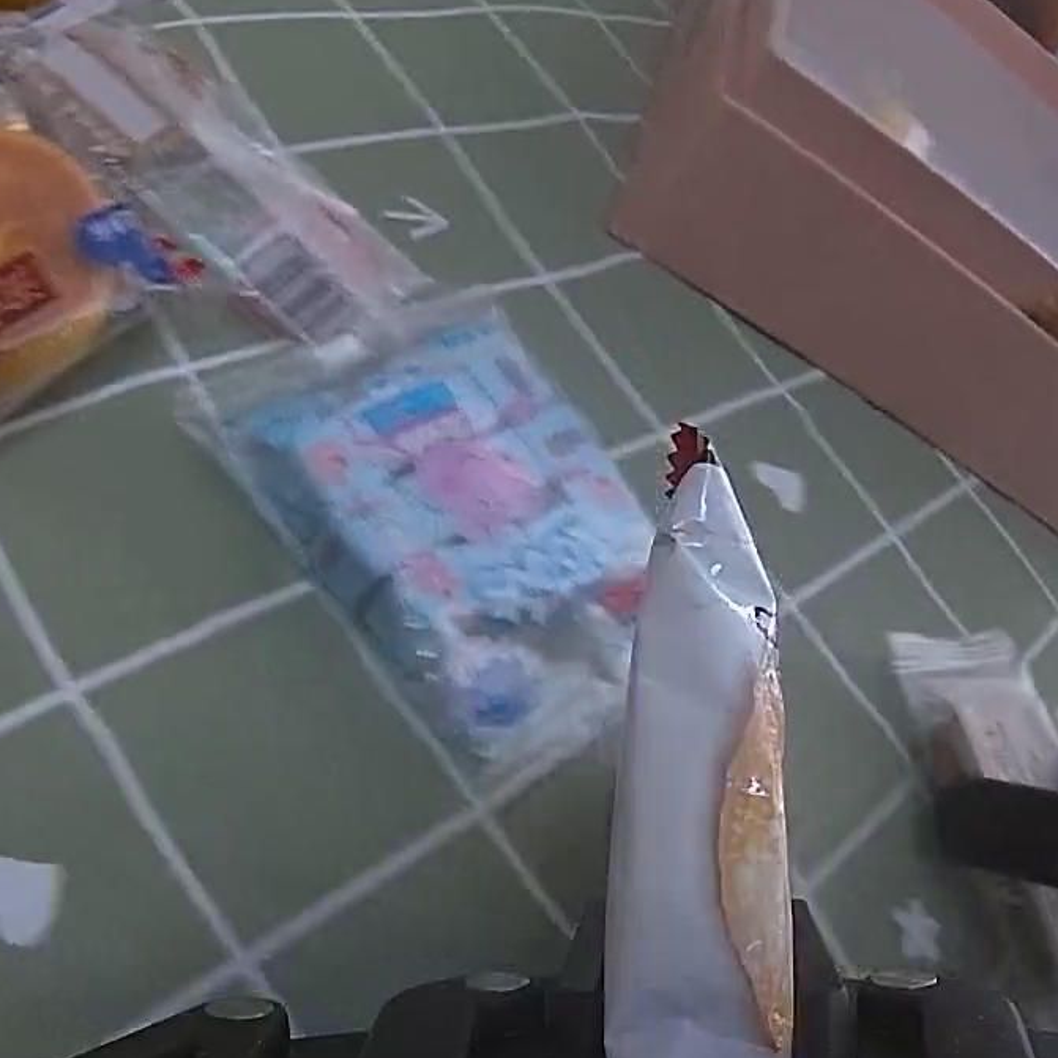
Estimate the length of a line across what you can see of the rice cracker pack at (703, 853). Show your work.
Real size: about 1.5 cm
Endpoints: (610, 853), (787, 853)
Apparent size = 787 - 610 = 177 px
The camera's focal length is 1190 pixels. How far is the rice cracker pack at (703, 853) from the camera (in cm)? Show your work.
Depth = focal length * real size / apparent size = 1190 * 1.5 / 177 = 10.1 cm
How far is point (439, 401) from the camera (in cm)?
22.0
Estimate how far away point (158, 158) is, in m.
0.214
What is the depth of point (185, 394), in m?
0.204
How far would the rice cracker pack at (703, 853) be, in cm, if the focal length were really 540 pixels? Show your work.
Depth = focal length * real size / apparent size = 540 * 1.5 / 177 = 4.6 cm
